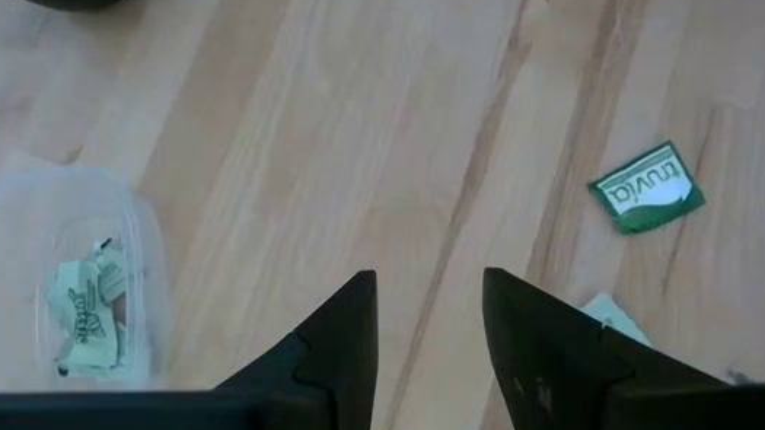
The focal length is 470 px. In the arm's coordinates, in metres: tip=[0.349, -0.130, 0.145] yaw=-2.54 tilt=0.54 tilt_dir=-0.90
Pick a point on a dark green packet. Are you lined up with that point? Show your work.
Dark green packet: at (647, 191)
Where the gripper would land: (414, 289)
Error right in the picture ≈ 0.127 m
Error up in the picture ≈ 0.052 m
Picture right, in the arm's axes = (cos(yaw), sin(yaw)) = (cos(-2.54), sin(-2.54)) = (-0.824, -0.566)
Picture up, in the arm's axes = (-sin(yaw), cos(yaw)) = (0.566, -0.824)
Move = error right × picture right + error up × picture up = 0.127 × (-0.824, -0.566) + 0.052 × (0.566, -0.824) = (-0.075, -0.115) m
New position = tip + move = (0.349, -0.130) + (-0.075, -0.115) = (0.274, -0.245) m
Length of the move = √((-0.075)² + (-0.115)²) = 0.137 m
Lined up (within 0.02 m)? 0.137 ≥ 0.02, so no
